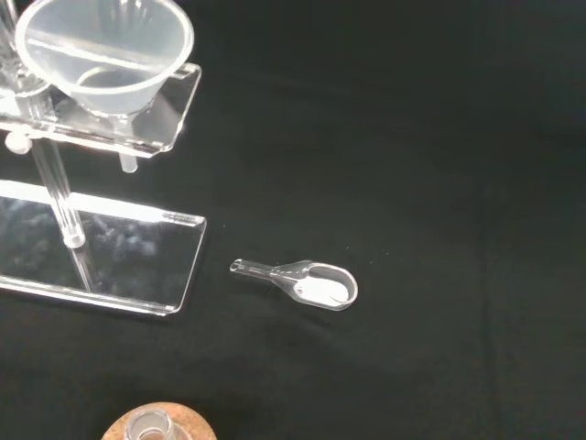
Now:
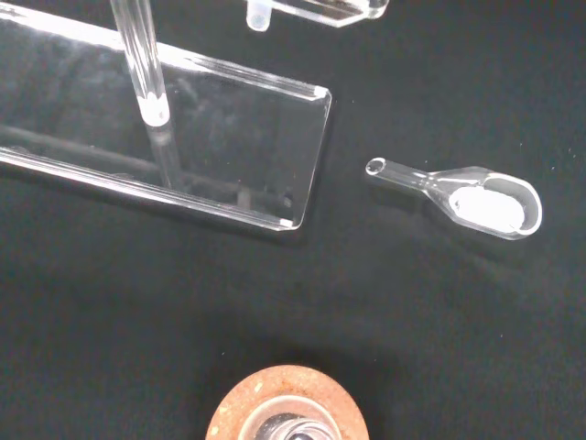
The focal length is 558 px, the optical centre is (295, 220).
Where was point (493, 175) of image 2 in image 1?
[316, 264]
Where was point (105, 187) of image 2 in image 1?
[35, 293]
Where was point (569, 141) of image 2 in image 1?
[379, 242]
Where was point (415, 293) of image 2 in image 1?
[266, 353]
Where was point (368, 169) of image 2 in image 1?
[231, 267]
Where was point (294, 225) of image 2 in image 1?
[174, 309]
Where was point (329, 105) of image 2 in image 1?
[204, 228]
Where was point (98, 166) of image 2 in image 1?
[30, 278]
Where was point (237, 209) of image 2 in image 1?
[133, 302]
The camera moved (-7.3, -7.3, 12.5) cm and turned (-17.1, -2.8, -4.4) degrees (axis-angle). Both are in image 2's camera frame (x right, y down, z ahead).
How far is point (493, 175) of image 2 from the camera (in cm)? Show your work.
Match in image 1: (316, 264)
Lens distortion: small
Corrected for the turn = (316, 264) rotated by (17.1, 2.8, 4.4) degrees = (347, 98)
Disparity in x = 347 - 493 = -146 px
Pixels from centre = 347 - 295 = 52 px
Depth = (focal length * move right - pixels from centre * move ahead) / disparity = (558 * (-7.3) - 52 * 12.5) / (-146) = (-4073.4 - 650) / (-146) = -4723.4 / (-146) = 32.4 cm
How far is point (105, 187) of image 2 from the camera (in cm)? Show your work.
Match in image 1: (35, 293)
Lens distortion: small
Corrected for the turn = (35, 293) rotated by (17.1, 2.8, 4.4) degrees = (67, 106)
Disparity in y = 106 - 187 = -81 px
Pixels from centre = 106 - 220 = -114 px
Depth = (focal length * move down - pixels from centre * move ahead) / disparity = (558 * (-7.3) - (-114) * 12.5) / (-81) = (-4073.4 - (-1425)) / (-81) = -2648.4 / (-81) = 32.7 cm
